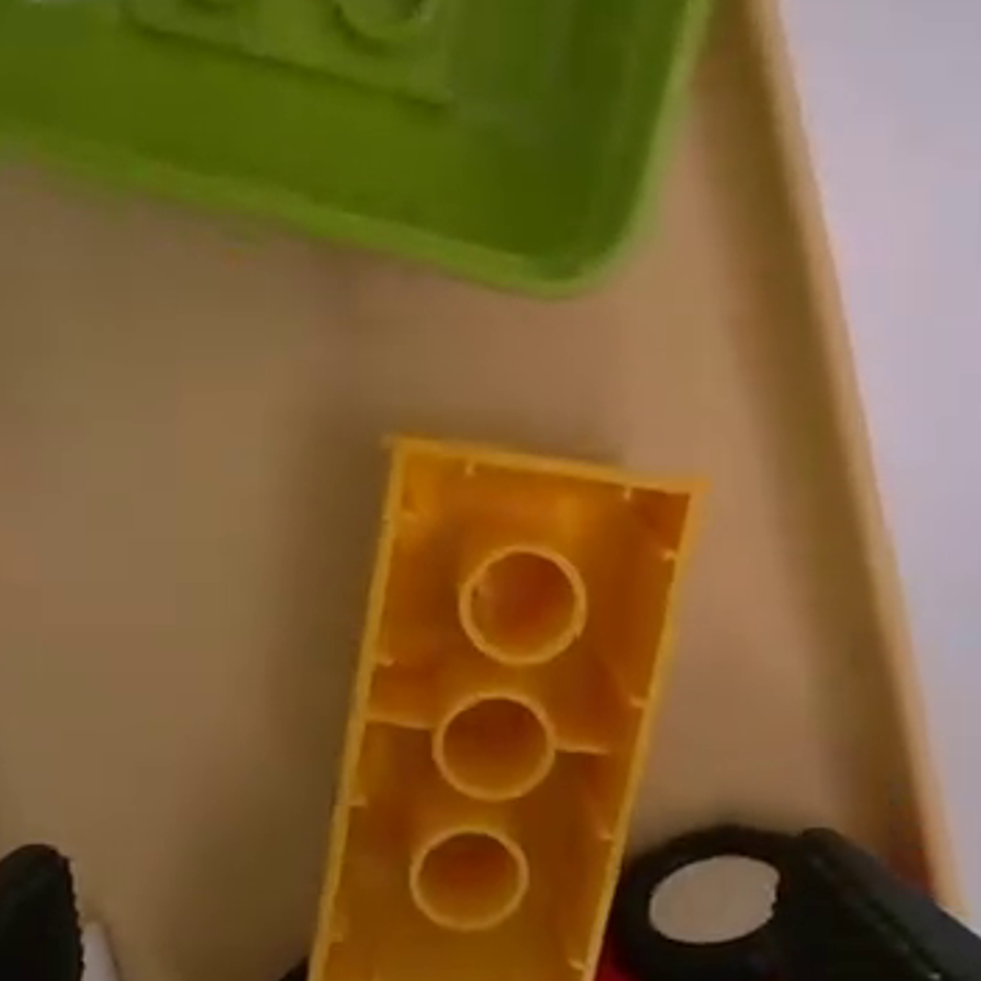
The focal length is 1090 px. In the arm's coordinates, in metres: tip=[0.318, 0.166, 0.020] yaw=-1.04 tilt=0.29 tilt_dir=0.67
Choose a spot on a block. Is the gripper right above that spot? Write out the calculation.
Block: at (525, 569)
Going straight down, the gripper lands at: (437, 768)
Offset right in the picture ≈ 0.010 m
Offset up in the picture ≈ 0.022 m
Picture right, in the arm's axes = (cos(yaw), sin(yaw)) = (cos(-1.04), sin(-1.04)) = (0.506, -0.862)
Picture up, in the arm's axes = (-sin(yaw), cos(yaw)) = (0.862, 0.506)
Move = offset right * picture right + offset up * picture up = 0.010 * (0.506, -0.862) + 0.022 * (0.862, 0.506) = (0.024, 0.003) m
Target = tip + move = (0.318, 0.166) + (0.024, 0.003) = (0.342, 0.169) m
Length of the move = sqrt(0.024^2 + 0.003^2) = 0.024 m
Lined up (within 0.02 m)? 0.024 >= 0.02, so no
